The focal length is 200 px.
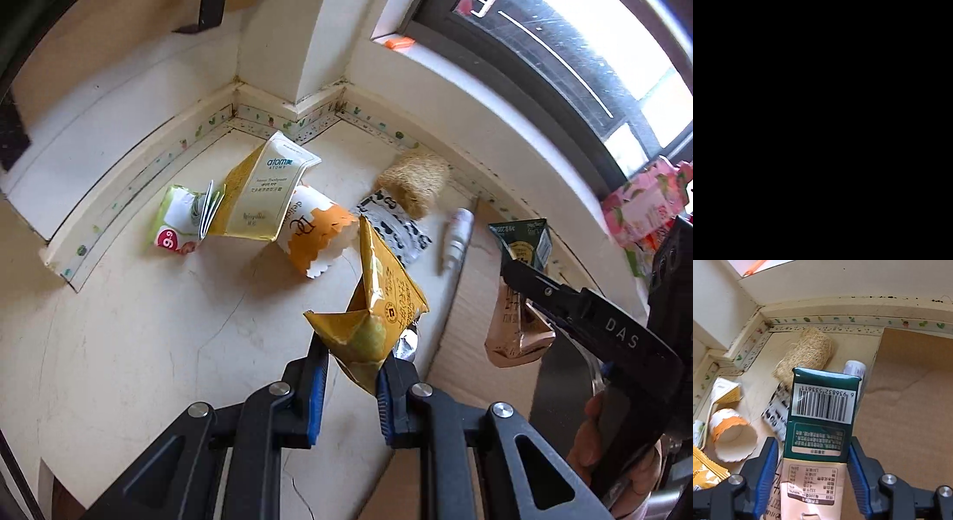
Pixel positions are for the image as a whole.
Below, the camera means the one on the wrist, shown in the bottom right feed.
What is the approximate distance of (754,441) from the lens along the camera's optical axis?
0.25m

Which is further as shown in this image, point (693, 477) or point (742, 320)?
point (742, 320)

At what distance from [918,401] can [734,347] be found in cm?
29.9

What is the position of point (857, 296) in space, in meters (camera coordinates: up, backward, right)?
(0.129, -0.249, 0.049)

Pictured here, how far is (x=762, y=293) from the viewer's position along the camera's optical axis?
12.48 inches

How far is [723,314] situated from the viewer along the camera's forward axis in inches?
11.63

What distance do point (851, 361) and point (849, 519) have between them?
0.17 m

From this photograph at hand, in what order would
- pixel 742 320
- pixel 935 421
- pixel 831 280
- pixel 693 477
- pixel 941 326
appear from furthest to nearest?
pixel 742 320 > pixel 831 280 > pixel 941 326 > pixel 935 421 > pixel 693 477

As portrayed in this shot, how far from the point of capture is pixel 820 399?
113 mm

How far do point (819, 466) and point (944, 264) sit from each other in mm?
232

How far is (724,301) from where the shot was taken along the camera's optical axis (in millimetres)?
290

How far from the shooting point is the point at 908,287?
0.20 meters

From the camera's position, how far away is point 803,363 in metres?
0.23

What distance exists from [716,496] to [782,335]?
12.52 inches

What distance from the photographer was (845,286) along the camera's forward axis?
0.799 feet

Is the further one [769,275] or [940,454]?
[769,275]

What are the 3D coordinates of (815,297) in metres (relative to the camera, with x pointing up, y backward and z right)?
(0.145, -0.285, -0.011)
